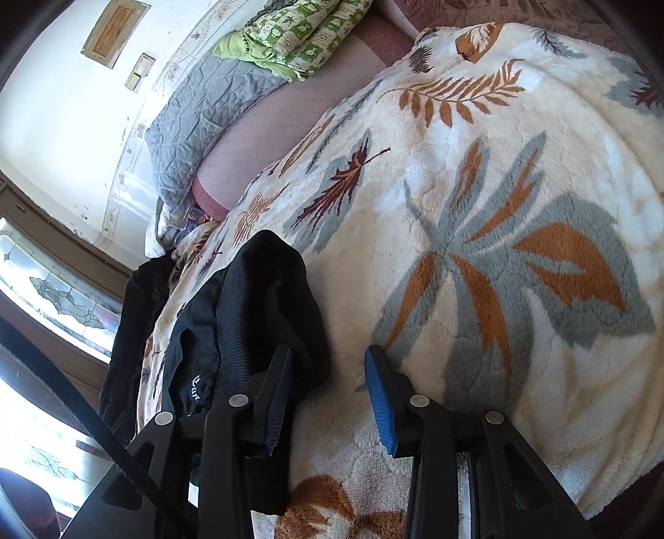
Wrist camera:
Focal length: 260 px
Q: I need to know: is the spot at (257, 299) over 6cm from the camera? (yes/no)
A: Yes
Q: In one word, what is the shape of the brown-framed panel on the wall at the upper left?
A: Rectangular
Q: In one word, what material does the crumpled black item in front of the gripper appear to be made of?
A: Fabric
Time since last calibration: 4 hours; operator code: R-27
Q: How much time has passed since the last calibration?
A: 4 hours
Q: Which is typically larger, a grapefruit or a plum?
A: A grapefruit
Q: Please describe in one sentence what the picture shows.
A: A black two-fingered gripper is positioned before a bed with a leaf-patterned cover, on which lie a dark garment, cushions and a folded green-and-white cloth.
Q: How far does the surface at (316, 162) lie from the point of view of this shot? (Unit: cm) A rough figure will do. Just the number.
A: 33
